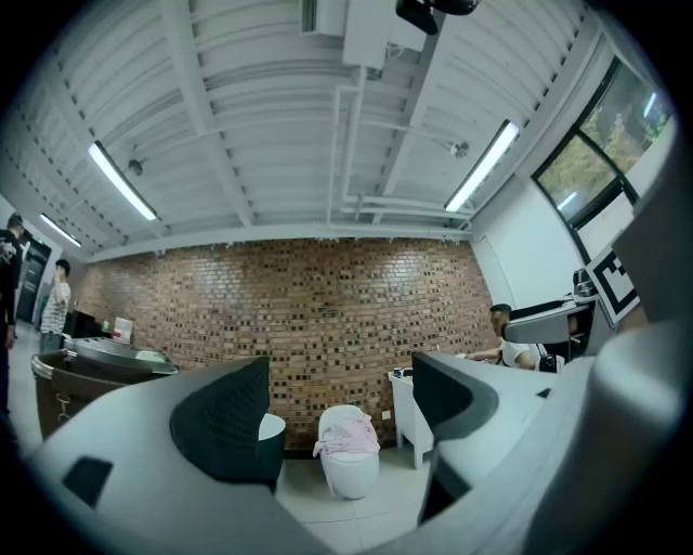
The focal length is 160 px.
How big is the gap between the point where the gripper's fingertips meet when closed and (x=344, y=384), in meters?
1.674

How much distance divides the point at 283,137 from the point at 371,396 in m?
2.685

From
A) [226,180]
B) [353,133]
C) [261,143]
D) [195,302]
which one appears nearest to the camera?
[353,133]

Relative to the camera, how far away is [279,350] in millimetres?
1499

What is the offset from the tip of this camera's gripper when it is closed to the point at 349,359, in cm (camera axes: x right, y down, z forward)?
(4.8, 79.2, 143.1)

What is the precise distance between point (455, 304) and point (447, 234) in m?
1.094

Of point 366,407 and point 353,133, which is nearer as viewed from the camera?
point 353,133

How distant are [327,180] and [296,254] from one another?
96.1cm

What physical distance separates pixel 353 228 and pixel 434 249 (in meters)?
1.251

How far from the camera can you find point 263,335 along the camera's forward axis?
1.538 metres

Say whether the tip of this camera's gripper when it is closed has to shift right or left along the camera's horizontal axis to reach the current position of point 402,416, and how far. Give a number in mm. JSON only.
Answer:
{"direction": "right", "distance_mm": 530}

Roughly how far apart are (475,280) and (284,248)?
2783 millimetres

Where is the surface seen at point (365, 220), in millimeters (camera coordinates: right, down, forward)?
(339, -855, 2458)

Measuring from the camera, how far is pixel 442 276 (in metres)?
2.040

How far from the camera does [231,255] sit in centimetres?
184.4

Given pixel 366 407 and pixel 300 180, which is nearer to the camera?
pixel 366 407

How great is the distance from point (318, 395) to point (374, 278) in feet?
4.580

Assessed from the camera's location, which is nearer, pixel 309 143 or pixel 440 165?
pixel 309 143

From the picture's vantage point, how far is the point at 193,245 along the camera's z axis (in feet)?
5.999

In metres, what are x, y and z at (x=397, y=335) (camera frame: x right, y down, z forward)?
(0.594, 0.657, 1.682)

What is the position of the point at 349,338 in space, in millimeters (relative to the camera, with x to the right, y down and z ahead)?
(58, 653, 1623)

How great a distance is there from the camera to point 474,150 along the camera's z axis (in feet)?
4.392

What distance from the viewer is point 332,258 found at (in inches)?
77.55

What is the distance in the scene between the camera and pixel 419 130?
3.531ft

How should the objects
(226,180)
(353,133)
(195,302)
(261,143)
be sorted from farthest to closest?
1. (195,302)
2. (226,180)
3. (261,143)
4. (353,133)

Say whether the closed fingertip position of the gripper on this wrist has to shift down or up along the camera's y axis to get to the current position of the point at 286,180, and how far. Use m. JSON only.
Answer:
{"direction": "up", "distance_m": 1.167}

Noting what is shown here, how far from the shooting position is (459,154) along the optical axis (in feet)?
3.781
